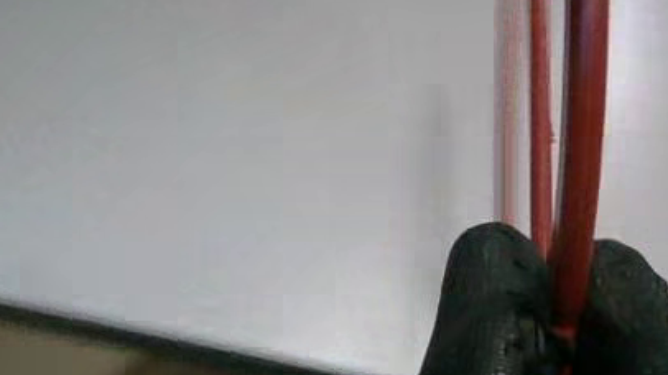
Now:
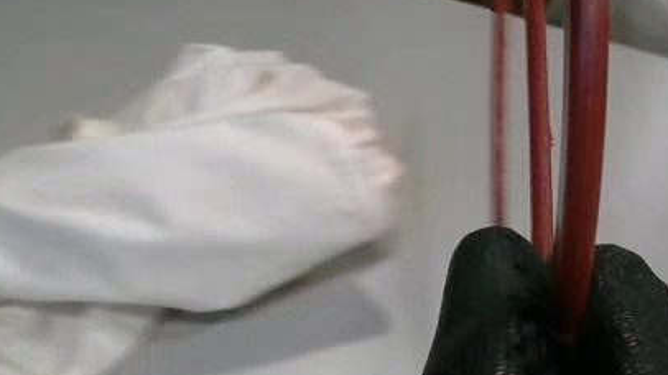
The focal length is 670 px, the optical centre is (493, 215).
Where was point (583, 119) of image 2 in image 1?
on the gripper
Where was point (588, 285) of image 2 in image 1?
on the gripper
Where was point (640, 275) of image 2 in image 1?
on the gripper
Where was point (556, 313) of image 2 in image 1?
on the gripper
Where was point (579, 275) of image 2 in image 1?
on the gripper
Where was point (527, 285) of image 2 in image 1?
on the gripper
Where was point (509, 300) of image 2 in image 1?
on the gripper
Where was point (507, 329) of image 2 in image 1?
on the gripper
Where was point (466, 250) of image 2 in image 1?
on the gripper
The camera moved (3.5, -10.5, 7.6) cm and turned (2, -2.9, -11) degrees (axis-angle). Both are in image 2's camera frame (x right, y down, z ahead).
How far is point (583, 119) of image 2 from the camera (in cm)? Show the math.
In image 1: it moves with the camera, so can't triangulate
Estimated depth: about 7.2 cm
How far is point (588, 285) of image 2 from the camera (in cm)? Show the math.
In image 1: it moves with the camera, so can't triangulate
Estimated depth: about 7.5 cm
